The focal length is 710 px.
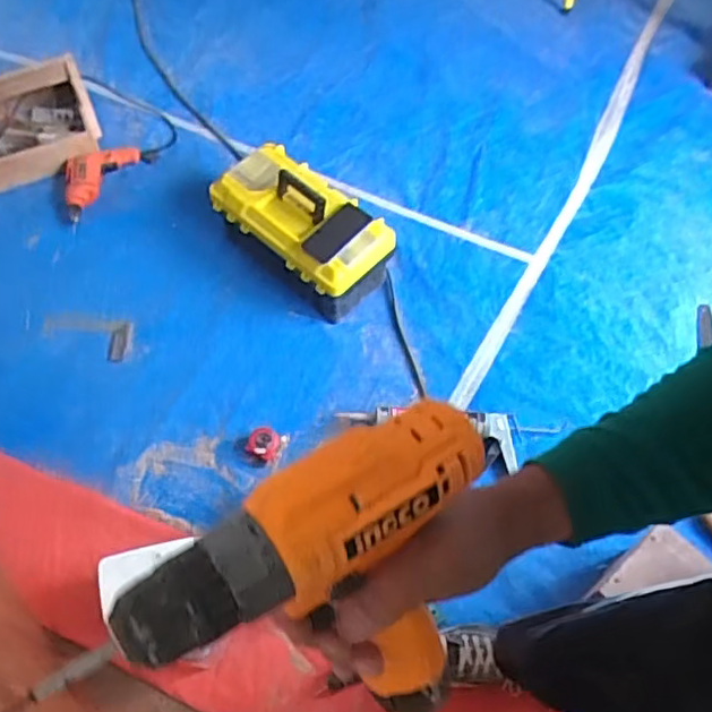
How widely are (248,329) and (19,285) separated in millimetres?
518

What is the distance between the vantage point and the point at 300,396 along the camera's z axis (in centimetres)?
150.8

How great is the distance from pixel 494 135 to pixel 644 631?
4.445 feet

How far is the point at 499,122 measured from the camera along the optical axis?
1788 mm

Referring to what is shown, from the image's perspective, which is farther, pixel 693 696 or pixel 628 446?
pixel 693 696

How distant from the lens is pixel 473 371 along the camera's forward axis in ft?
4.97

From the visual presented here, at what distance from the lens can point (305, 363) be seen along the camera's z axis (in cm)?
155.8

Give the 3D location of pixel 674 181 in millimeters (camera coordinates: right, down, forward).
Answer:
(715, -384, 1702)

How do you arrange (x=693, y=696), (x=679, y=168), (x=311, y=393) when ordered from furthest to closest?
(x=679, y=168), (x=311, y=393), (x=693, y=696)

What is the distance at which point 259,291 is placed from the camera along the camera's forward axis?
1.58 meters

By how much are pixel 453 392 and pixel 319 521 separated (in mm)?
1224

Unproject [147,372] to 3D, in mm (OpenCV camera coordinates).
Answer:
(-470, 43, 1559)

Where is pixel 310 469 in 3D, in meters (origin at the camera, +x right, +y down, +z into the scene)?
(-0.020, 0.050, 0.302)

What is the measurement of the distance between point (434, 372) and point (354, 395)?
185 mm

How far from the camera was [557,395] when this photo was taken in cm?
147.3

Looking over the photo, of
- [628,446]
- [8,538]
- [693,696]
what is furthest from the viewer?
[8,538]

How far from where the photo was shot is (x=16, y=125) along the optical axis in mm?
1714

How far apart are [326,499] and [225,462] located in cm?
116.6

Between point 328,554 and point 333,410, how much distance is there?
46.00 inches

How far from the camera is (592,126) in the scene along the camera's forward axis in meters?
1.84

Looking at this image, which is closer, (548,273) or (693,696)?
(693,696)

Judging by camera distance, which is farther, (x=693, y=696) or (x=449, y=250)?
(x=449, y=250)

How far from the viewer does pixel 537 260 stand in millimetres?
1635
